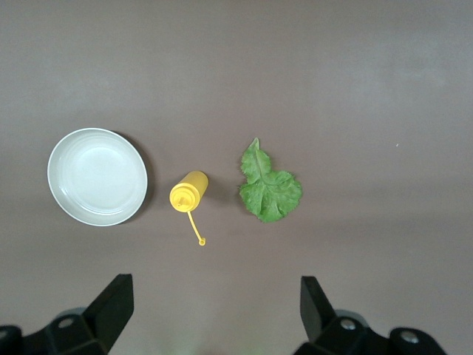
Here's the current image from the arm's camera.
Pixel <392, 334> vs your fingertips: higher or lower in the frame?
In the frame, pixel <392, 334> appears lower than the fingertips.
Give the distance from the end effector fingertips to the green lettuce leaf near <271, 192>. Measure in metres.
That's about 0.420 metres.
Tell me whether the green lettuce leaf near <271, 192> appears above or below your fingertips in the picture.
The green lettuce leaf near <271, 192> appears above the fingertips in the picture.
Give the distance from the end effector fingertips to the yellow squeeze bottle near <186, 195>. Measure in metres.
That's about 0.283 metres.
